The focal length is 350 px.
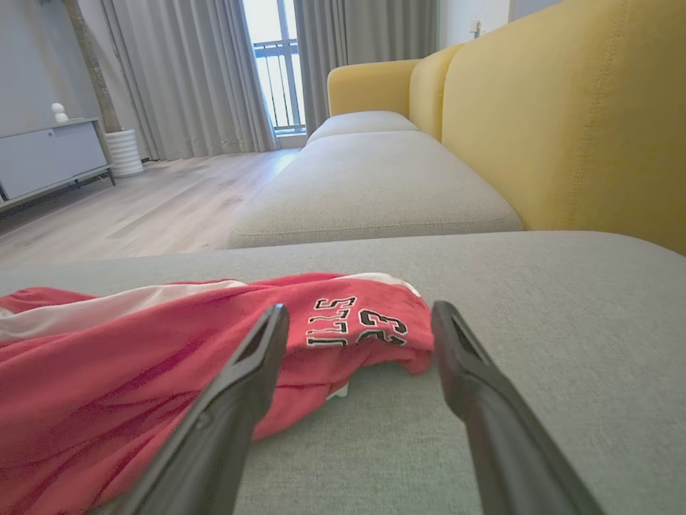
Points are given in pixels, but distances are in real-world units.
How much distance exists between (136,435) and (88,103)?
3855 mm

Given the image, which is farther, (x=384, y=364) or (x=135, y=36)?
(x=135, y=36)

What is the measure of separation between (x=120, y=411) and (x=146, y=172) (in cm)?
360.4

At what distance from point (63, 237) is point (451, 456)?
2245mm

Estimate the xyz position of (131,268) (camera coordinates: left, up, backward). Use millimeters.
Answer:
(259, -14, -437)

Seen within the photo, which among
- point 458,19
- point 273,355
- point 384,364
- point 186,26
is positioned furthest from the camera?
point 186,26

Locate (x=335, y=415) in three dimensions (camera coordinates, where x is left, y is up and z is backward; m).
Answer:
(0.005, -0.095, -0.205)

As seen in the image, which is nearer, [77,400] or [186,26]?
[77,400]

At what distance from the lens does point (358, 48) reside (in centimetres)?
337.0

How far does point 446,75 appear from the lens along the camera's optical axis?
153.3cm

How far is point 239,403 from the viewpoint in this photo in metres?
0.08

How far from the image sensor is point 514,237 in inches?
17.25

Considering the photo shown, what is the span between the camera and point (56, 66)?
9.219 feet

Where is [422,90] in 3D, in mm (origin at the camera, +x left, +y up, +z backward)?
(-435, 906, -1972)

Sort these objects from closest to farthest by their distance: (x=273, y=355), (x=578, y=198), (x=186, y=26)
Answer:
(x=273, y=355)
(x=578, y=198)
(x=186, y=26)

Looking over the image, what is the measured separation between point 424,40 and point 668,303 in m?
3.66

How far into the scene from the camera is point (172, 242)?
1609mm

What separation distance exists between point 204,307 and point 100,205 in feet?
8.65

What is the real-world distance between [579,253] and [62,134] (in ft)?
10.00

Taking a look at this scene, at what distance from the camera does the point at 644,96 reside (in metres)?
0.47

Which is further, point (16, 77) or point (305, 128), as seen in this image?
point (305, 128)

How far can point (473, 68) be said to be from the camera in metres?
1.06

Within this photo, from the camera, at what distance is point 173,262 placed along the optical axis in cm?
44.3
